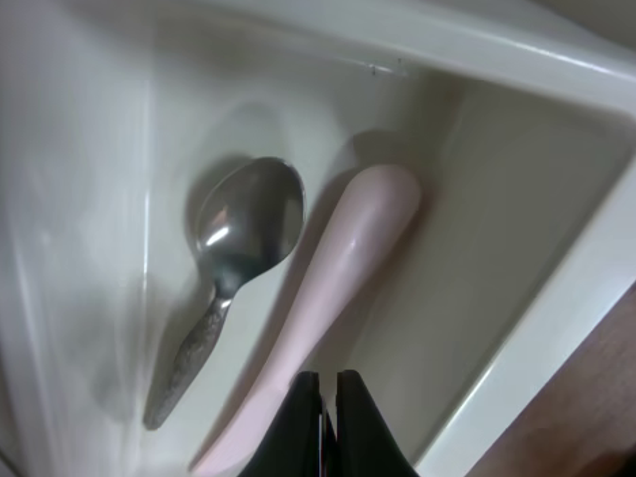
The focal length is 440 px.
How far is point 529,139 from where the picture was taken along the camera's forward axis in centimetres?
9.0

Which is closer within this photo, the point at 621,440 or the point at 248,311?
the point at 248,311

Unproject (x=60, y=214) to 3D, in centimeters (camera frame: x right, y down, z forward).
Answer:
(-7.0, -0.7, 12.2)

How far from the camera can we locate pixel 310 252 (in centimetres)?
13.6

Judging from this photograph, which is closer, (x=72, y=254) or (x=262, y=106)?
(x=262, y=106)

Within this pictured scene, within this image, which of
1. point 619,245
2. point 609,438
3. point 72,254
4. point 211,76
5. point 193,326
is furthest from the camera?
point 609,438

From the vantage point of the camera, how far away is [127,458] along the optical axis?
0.644 ft

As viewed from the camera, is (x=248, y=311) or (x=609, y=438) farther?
(x=609, y=438)

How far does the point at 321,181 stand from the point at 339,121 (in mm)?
17

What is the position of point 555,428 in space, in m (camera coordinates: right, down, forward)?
(0.131, 0.105, 0.236)

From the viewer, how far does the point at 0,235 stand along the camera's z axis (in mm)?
123

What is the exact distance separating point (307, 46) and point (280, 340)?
0.097m

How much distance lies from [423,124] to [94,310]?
11.5cm

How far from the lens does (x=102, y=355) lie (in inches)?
6.10

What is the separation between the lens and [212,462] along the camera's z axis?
19.8 centimetres

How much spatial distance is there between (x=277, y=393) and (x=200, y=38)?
4.96 inches

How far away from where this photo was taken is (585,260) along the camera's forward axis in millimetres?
84

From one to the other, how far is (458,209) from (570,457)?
9.35 inches

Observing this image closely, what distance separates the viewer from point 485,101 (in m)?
0.102

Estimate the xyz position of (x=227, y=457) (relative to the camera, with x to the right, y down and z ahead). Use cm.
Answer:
(-4.0, 9.7, 19.5)

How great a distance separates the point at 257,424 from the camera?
181mm

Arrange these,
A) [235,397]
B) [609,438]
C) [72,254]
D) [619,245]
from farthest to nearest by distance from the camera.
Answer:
1. [609,438]
2. [235,397]
3. [72,254]
4. [619,245]
